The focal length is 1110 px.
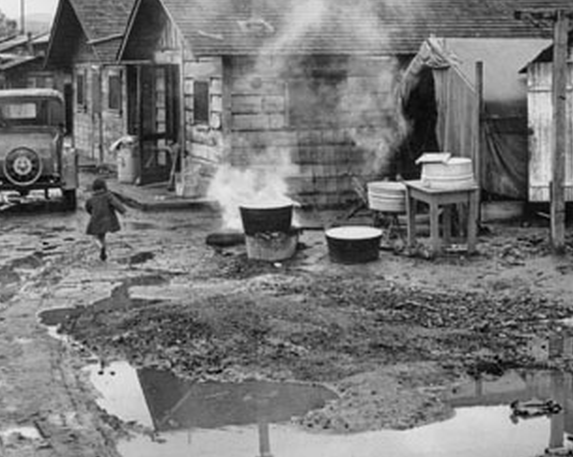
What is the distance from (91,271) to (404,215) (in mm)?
5141

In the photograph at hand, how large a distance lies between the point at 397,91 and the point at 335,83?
121cm

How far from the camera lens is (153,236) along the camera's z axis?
56.9ft

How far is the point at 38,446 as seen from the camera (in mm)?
7579

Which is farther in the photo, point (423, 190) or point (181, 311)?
point (423, 190)

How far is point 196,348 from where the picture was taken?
1013 cm

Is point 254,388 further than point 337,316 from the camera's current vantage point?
No

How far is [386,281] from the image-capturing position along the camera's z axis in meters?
13.2

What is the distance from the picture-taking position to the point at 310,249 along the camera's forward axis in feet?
51.6

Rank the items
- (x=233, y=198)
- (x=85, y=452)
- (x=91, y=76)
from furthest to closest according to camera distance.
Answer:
(x=91, y=76), (x=233, y=198), (x=85, y=452)

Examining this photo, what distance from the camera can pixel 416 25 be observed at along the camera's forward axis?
21.5 meters

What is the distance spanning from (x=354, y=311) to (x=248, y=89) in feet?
31.6

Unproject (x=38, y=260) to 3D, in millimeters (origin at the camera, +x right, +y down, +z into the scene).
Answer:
(-3399, 438, 15085)

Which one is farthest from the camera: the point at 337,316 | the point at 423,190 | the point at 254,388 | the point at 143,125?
the point at 143,125

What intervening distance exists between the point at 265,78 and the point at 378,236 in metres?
6.85

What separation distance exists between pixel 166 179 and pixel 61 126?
377 cm

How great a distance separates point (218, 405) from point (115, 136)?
20396 millimetres

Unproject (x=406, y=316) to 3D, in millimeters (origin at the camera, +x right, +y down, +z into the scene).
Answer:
(1212, 890, 11239)

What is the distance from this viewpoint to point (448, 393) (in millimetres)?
8797

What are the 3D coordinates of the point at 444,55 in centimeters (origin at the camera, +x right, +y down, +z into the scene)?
(264, -290, 1858)

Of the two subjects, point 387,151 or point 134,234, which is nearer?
point 134,234

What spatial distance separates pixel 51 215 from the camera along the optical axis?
65.6ft

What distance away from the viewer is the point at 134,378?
30.9 feet
